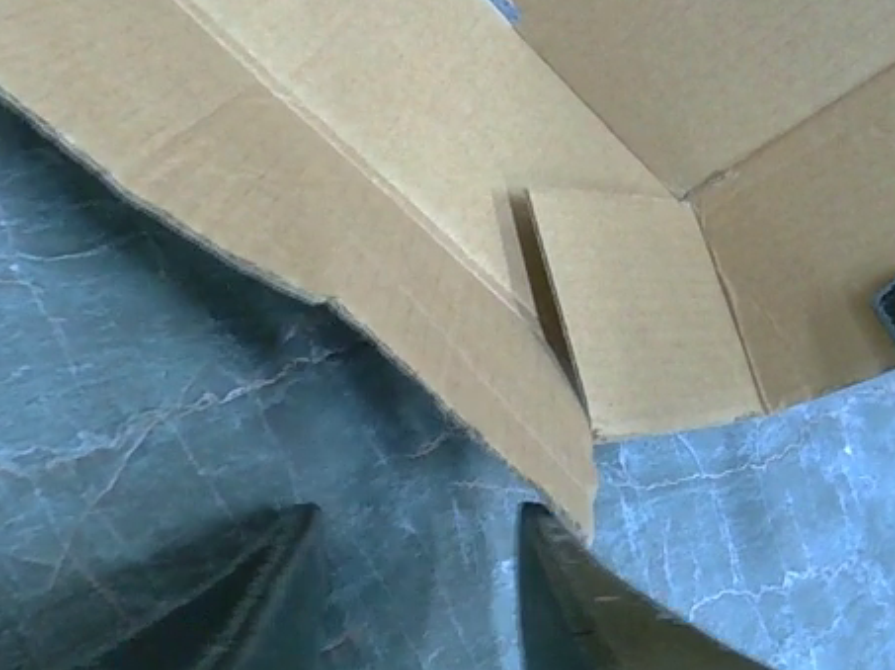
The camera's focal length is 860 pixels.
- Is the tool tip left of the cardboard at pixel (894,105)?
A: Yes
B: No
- A
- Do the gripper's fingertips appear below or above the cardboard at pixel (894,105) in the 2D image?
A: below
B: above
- A
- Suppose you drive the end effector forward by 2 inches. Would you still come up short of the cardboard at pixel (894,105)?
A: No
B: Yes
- B
